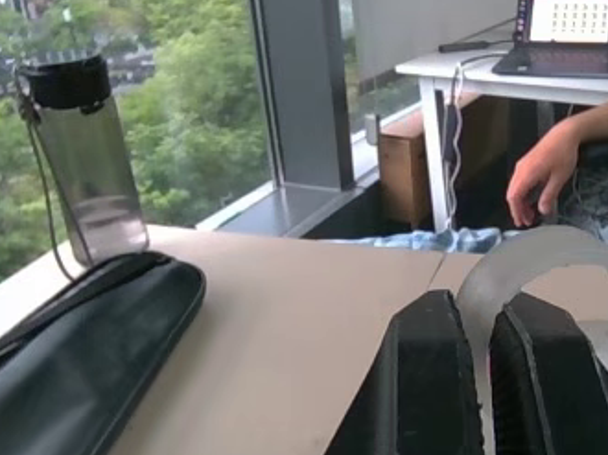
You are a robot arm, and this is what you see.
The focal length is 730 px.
Does the gap between the lens and the spot at (x=69, y=308) exceed 400 mm? Write 1 for yes and 0 for no. Answer: 1
How far away from the viewer does the spot at (x=164, y=275) sit in mm? Answer: 573 mm
What is the distance between the camera and the spot at (x=561, y=408) in mm? Answer: 66 mm
the spot at (x=181, y=404) further than 1000 mm from cam
Write 1 for yes and 0 for no. Answer: 0
Based on this photo, what's the distance between the spot at (x=164, y=275) and the spot at (x=69, y=308) in mm? Answer: 75 mm
The spot at (x=422, y=444) and the spot at (x=207, y=437): which one is nearer to the camera? Answer: the spot at (x=422, y=444)
what is distance between the spot at (x=422, y=444) and the spot at (x=192, y=361)
Report lengths in mm. Answer: 462 mm
200 mm: is the spot at (x=192, y=361) farther than that from the camera? Write 1 for yes and 0 for no. Answer: 1
